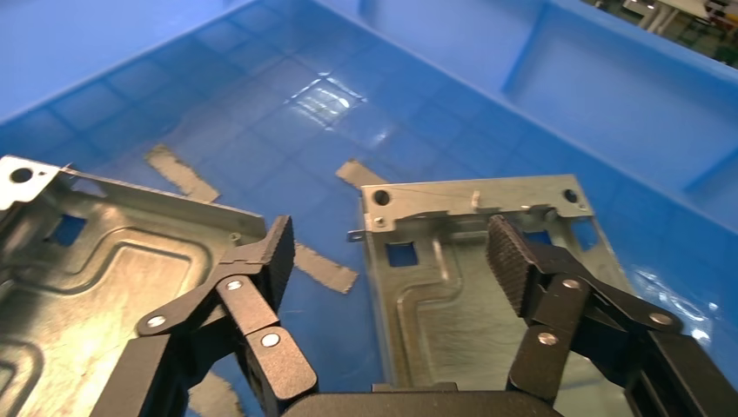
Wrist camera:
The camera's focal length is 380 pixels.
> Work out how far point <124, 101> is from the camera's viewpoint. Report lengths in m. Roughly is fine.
0.24 metres
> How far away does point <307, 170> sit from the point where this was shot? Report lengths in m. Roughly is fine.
0.24 metres
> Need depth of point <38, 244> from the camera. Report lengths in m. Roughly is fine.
0.18 metres
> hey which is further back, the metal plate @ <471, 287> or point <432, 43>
point <432, 43>
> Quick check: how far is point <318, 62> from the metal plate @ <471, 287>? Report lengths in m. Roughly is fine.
0.20 metres
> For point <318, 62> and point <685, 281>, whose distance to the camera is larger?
point <318, 62>
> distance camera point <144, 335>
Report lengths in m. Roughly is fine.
0.09 metres
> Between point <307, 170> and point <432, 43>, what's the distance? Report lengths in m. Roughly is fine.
0.14 metres
